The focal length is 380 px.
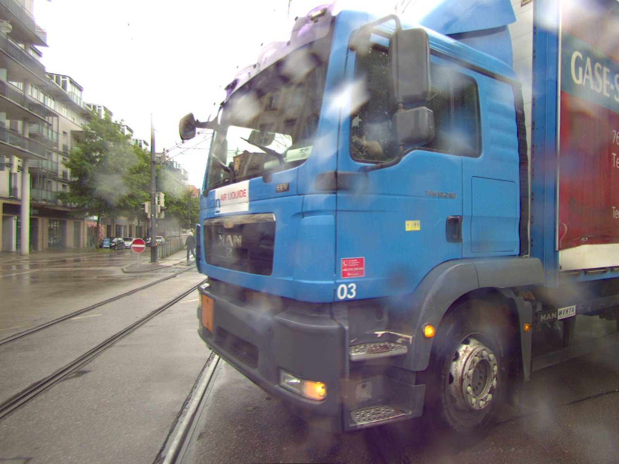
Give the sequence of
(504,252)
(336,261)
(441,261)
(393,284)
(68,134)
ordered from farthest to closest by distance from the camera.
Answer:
(68,134), (504,252), (441,261), (393,284), (336,261)

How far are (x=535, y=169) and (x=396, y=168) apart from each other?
1.78 meters

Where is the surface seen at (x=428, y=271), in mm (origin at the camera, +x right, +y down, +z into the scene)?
(796, 252, 2565)

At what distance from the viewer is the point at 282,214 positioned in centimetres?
237

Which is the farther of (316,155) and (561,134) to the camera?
(561,134)

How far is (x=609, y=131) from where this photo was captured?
383 centimetres

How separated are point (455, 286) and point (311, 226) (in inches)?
44.9

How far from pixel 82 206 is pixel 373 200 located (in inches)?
1646

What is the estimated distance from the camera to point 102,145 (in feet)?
127

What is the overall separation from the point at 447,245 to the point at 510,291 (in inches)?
29.4

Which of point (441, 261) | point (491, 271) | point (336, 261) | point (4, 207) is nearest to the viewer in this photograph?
point (336, 261)

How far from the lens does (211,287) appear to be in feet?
11.7

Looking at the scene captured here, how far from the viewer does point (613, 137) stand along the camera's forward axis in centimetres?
383

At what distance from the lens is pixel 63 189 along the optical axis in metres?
35.6

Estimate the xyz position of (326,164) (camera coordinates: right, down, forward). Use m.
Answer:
(0.10, -0.38, 2.23)

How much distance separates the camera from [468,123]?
2.65 metres

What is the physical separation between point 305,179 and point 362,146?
0.39 m

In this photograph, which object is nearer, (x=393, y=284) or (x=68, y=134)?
(x=393, y=284)

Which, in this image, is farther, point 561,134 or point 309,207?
point 561,134

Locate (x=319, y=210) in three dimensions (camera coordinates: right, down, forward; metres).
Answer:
(0.06, -0.12, 2.23)

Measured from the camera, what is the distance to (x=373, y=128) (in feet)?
8.54

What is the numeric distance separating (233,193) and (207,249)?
1.95 ft

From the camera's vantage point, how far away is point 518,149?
3390 millimetres
